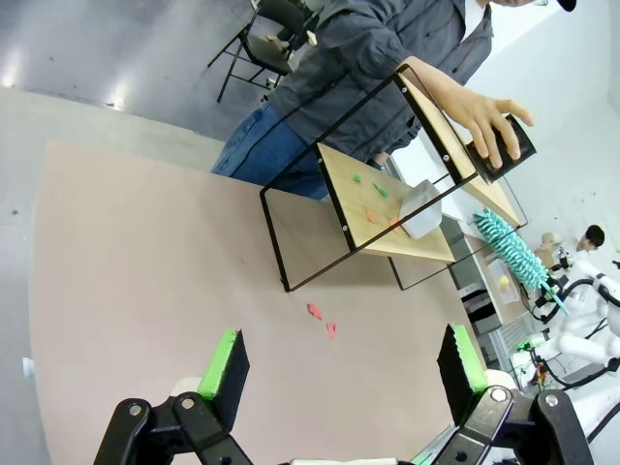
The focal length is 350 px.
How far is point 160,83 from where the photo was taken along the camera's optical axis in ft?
6.874

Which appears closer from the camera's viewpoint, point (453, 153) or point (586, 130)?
point (453, 153)

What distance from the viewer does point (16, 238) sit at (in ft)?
3.420

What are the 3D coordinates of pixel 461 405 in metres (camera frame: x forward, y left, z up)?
(0.110, -0.052, -0.056)

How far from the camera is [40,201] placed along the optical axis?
0.367m

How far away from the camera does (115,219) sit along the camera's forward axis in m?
0.445

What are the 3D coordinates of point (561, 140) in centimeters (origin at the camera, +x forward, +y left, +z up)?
(237.1, -207.9, 93.5)

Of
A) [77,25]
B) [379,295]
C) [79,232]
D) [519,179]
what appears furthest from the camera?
[519,179]

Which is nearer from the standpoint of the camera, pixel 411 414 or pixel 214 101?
pixel 411 414

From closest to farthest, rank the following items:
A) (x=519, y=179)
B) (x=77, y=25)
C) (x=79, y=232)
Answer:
(x=79, y=232) → (x=77, y=25) → (x=519, y=179)

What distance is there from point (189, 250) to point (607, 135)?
10.597 ft

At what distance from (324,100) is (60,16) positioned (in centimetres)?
261.7

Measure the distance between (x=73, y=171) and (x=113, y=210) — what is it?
93 millimetres

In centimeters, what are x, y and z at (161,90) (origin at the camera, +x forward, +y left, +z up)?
(206.7, 107.0, 109.9)

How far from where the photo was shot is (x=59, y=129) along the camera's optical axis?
1.394 metres

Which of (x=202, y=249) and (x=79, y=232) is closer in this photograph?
(x=79, y=232)

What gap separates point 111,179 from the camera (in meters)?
0.470

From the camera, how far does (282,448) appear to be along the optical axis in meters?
0.435

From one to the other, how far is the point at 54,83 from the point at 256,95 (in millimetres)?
1777

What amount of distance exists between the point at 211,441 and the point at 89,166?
52.4 cm

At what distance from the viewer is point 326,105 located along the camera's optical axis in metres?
0.694

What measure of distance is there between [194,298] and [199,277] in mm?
38

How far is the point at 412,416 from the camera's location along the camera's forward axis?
65.2 centimetres
